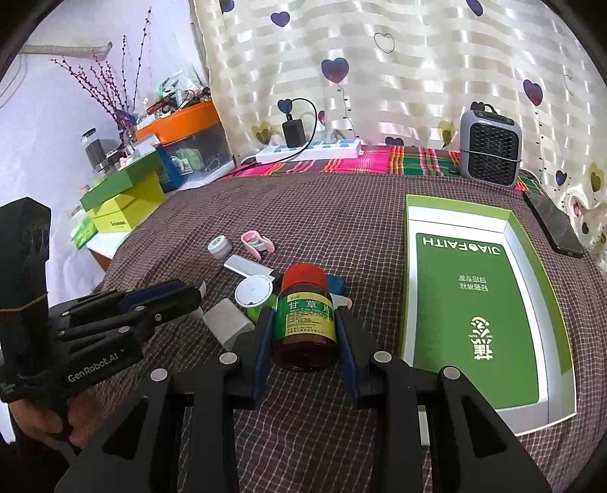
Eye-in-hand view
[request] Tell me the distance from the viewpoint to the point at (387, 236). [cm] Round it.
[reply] approximately 25 centimeters
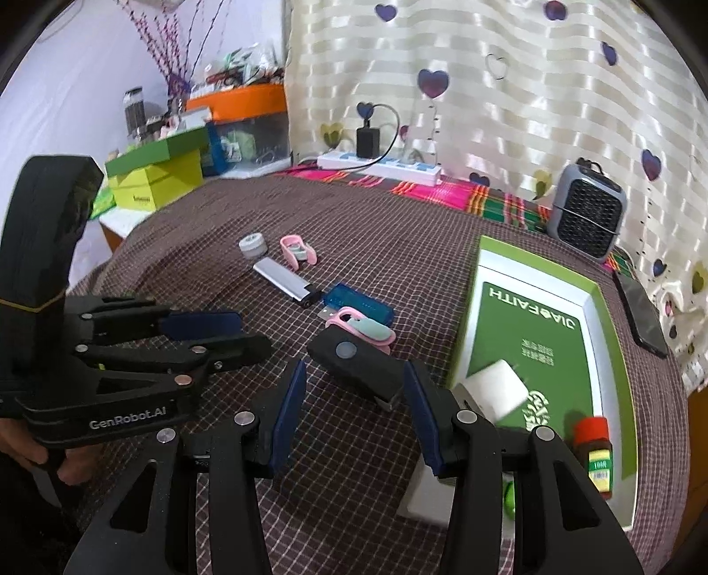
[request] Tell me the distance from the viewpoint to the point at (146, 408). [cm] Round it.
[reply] approximately 7 centimeters
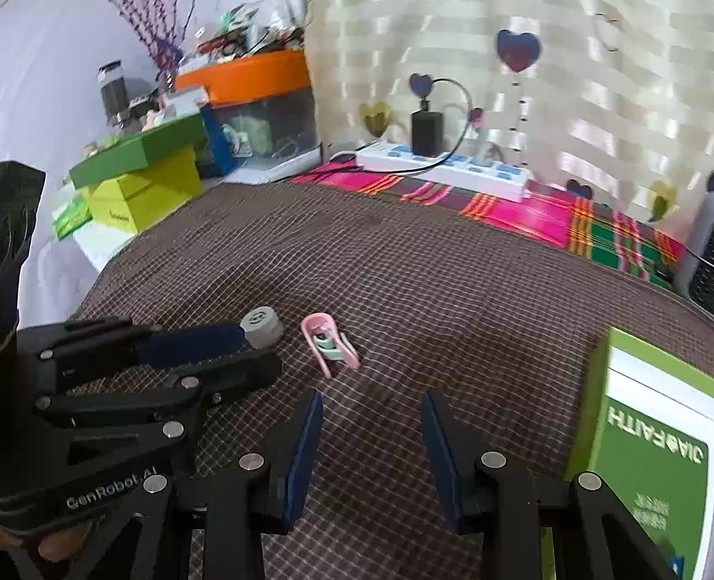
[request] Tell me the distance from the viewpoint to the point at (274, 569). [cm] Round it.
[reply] approximately 11 centimeters
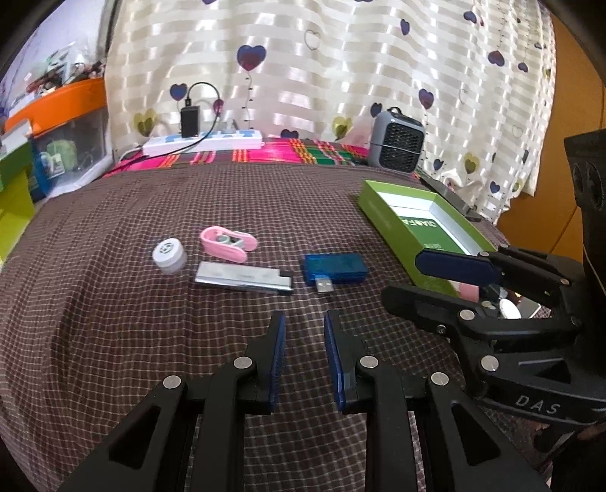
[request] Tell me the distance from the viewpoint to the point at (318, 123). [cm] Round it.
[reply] approximately 52 centimeters
